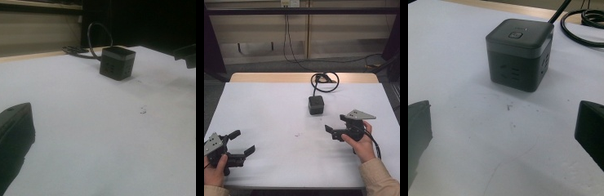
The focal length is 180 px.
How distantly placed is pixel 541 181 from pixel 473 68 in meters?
0.164

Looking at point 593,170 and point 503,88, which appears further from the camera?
point 503,88

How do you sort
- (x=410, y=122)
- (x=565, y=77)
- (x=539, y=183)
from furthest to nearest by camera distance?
1. (x=565, y=77)
2. (x=539, y=183)
3. (x=410, y=122)

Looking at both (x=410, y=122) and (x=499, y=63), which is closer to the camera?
(x=410, y=122)

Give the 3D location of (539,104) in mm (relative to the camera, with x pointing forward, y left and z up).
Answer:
(190, -34, -6)

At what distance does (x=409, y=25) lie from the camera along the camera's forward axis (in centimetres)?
36.6

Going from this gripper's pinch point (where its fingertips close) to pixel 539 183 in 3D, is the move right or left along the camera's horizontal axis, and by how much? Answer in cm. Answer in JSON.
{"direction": "right", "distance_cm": 2.8}

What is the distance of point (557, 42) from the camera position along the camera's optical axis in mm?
278

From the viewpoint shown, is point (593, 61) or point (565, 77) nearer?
point (565, 77)

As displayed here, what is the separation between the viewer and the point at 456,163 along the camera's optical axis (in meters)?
0.147

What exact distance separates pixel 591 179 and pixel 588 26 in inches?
10.41

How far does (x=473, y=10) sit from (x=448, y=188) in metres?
0.380

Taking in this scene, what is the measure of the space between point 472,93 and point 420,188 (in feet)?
0.360

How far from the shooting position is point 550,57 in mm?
252

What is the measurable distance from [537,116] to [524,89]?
0.038 m

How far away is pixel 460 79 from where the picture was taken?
22.6 centimetres

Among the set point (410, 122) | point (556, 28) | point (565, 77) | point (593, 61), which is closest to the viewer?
point (410, 122)

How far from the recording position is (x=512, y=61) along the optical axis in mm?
183

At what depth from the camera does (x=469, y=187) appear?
133mm

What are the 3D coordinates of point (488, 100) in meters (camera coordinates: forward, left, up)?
(0.197, 0.020, -0.003)

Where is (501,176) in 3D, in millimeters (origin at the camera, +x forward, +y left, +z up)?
(139, 4, -62)

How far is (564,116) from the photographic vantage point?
178 millimetres

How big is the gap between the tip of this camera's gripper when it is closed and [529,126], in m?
0.067

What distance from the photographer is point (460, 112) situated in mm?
187

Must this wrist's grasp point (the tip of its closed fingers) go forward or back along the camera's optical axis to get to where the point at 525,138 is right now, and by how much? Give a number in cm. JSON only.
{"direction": "forward", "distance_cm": 5.0}

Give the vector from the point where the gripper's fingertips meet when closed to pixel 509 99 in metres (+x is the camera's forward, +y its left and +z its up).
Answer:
(0.085, -0.007, 0.005)
